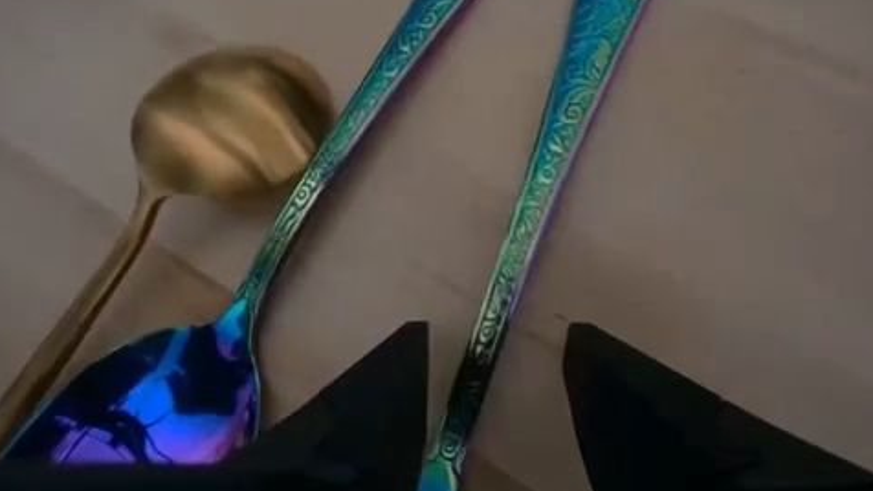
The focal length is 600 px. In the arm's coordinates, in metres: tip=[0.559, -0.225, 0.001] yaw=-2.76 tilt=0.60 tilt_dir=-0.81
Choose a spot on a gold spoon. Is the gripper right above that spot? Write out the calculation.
Gold spoon: pixel (215, 129)
Spot straight below the gripper: (509, 356)
Gap right in the image: about -0.050 m
Gap up in the image: about 0.042 m
Image right, in the arm's axes = (cos(yaw), sin(yaw)) = (cos(-2.76), sin(-2.76)) = (-0.928, -0.372)
Image up, in the arm's axes = (-sin(yaw), cos(yaw)) = (0.372, -0.928)
Move = gap right * image right + gap up * image up = -0.050 * (-0.928, -0.372) + 0.042 * (0.372, -0.928) = (0.062, -0.020) m
Goal = tip + move = (0.559, -0.225) + (0.062, -0.020) = (0.621, -0.245) m
Length of the move = sqrt(0.062^2 + (-0.020)^2) = 0.065 m
Lined up (within 0.02 m)? 0.065 >= 0.02, so no
